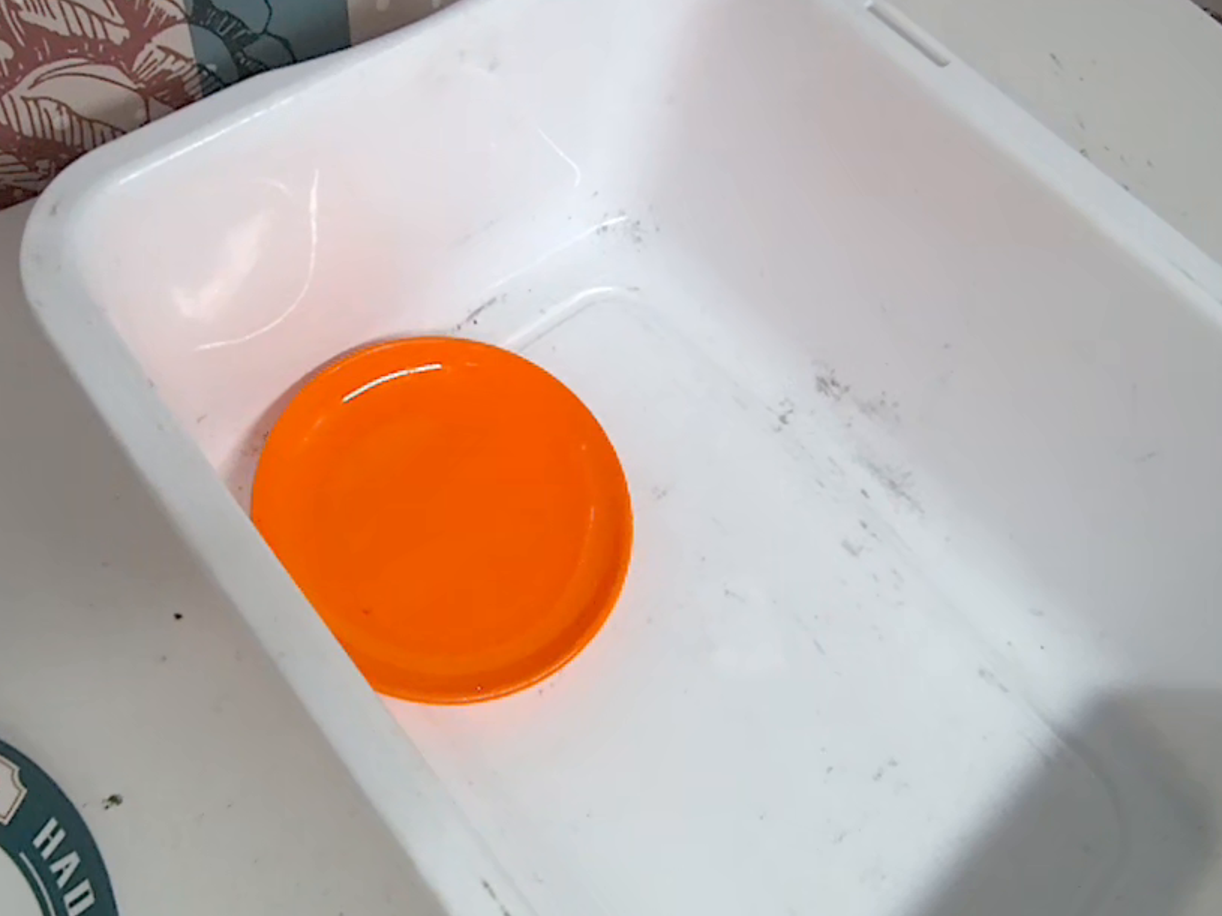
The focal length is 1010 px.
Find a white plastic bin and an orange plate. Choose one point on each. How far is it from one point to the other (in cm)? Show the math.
White plastic bin: pixel (850, 744), depth ≈ 39.5 cm
Orange plate: pixel (443, 514), depth ≈ 41.1 cm
Offset across the image ≈ 18.0 cm
Depth offset = 41.1 - 39.5 = 1.6 cm
Distance = sqrt(offset across the image^2 + depth offset^2) = sqrt(18.0^2 + 1.6^2) = 18.1 cm
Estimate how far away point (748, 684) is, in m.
0.40
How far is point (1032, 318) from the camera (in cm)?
37.6
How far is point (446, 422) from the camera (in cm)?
42.9
